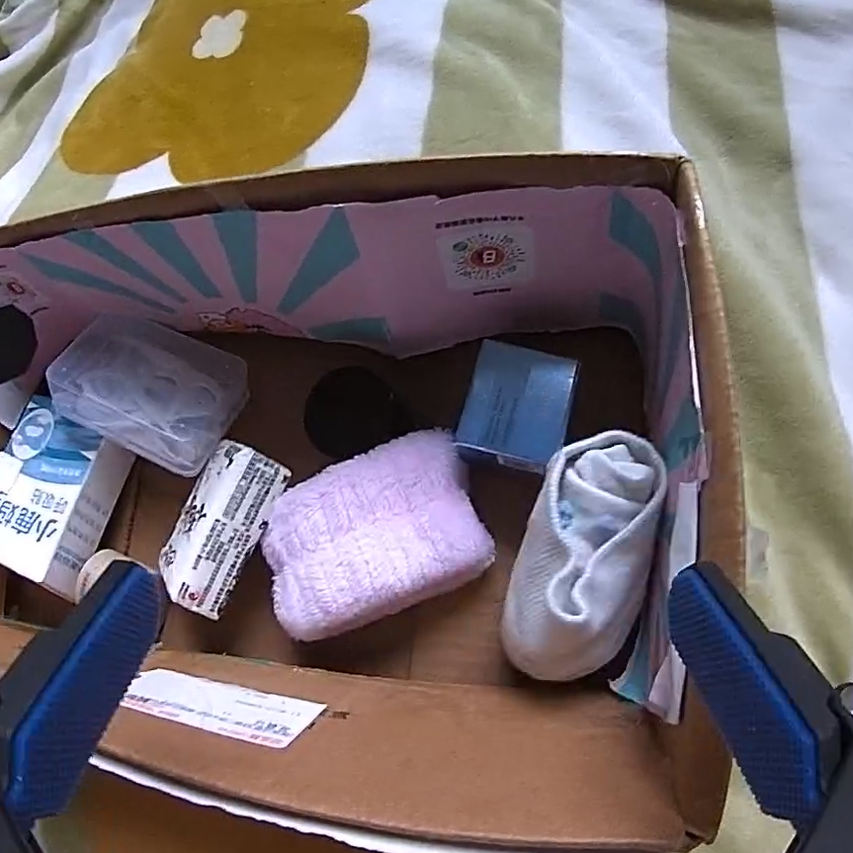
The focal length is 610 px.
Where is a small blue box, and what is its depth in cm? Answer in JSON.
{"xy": [516, 414], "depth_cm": 19.1}
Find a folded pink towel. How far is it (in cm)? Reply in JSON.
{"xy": [373, 533], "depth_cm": 19.2}
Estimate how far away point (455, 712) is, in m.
0.160
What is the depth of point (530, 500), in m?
0.210
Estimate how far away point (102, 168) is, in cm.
33.6
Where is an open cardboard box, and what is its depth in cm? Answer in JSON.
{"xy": [427, 771], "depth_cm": 12.4}
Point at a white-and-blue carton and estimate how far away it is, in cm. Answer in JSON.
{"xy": [42, 503], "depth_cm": 22.2}
